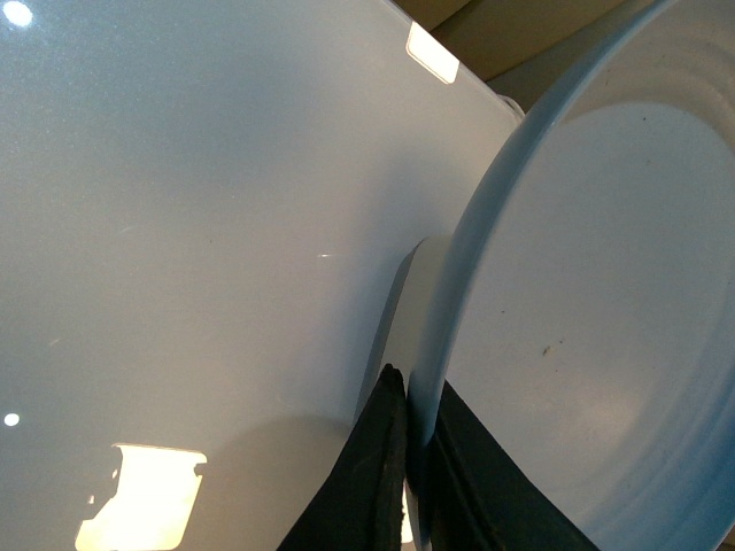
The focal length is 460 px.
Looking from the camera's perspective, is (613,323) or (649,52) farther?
(613,323)

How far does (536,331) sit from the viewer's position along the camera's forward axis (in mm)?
130

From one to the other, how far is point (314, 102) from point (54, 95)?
0.21 meters

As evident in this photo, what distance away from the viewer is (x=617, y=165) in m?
0.13

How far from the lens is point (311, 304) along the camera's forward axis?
0.44 meters

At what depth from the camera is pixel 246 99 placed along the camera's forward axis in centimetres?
40.2

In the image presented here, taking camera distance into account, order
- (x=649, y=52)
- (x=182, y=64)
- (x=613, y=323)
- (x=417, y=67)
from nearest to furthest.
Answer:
(x=649, y=52) < (x=613, y=323) < (x=182, y=64) < (x=417, y=67)

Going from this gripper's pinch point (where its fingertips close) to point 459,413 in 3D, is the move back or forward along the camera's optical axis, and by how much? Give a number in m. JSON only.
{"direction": "back", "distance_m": 0.020}

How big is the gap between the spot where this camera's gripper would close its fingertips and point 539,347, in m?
0.05

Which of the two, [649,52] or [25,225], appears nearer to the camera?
[649,52]

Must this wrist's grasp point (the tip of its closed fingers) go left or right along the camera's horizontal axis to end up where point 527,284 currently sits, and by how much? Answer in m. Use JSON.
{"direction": "right", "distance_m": 0.034}

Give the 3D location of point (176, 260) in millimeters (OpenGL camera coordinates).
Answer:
(-153, 18, -368)

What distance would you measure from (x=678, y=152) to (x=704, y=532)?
15.2cm

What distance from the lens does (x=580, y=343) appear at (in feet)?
0.47

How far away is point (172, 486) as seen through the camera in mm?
364

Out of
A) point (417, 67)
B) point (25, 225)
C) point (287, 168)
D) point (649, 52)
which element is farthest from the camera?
point (417, 67)

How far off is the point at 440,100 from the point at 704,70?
0.43m

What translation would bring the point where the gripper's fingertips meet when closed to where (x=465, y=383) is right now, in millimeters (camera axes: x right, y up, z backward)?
(17, -6, -19)

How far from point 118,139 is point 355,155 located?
0.709 ft

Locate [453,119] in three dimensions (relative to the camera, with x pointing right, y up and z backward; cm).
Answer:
(10.3, 19.5, -54.9)

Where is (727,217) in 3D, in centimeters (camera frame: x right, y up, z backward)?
(12.9, 2.3, -16.3)

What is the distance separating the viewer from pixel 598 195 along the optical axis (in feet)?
0.43

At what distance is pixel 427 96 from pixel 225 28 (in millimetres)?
235

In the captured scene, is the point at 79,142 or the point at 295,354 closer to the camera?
the point at 79,142

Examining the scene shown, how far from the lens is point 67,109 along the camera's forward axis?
1.063 feet

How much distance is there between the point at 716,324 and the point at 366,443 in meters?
0.18

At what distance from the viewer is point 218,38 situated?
0.39 metres
